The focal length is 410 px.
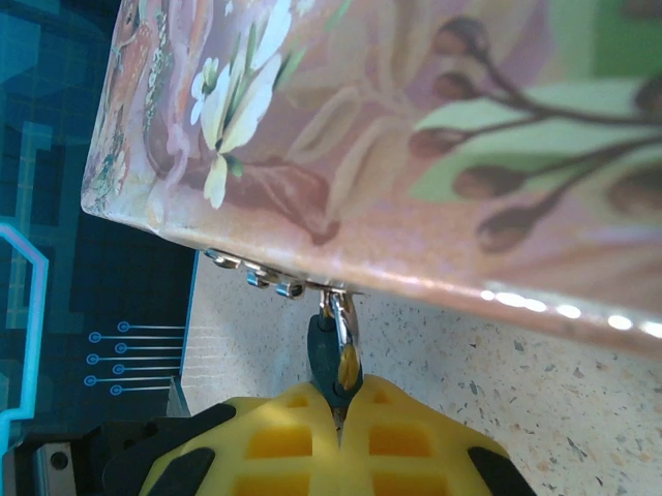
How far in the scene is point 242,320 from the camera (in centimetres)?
40.3

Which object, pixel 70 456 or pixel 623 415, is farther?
pixel 70 456

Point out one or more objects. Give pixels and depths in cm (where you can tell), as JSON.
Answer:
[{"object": "padlock", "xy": [325, 357], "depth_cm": 9.1}, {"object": "tin box", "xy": [414, 134]}]

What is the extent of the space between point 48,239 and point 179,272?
0.19 metres

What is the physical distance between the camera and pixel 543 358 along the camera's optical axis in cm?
13.3

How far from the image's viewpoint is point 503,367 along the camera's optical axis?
0.478 ft

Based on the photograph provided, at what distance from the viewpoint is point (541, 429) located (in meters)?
0.13

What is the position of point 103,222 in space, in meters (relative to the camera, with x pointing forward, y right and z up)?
(0.619, -0.352, 0.046)

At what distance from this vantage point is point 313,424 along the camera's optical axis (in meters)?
0.07

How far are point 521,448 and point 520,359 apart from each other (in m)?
0.03

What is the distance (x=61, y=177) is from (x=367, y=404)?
2.163 feet

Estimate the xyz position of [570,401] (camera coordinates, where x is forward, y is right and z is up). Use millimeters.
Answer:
(124, 74, -46)

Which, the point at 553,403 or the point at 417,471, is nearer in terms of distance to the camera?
the point at 417,471

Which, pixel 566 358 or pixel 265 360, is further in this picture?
pixel 265 360

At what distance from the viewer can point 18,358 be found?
594mm

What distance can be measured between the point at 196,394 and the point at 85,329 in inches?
9.18

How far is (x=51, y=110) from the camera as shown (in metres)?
0.56

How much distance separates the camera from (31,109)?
553 millimetres
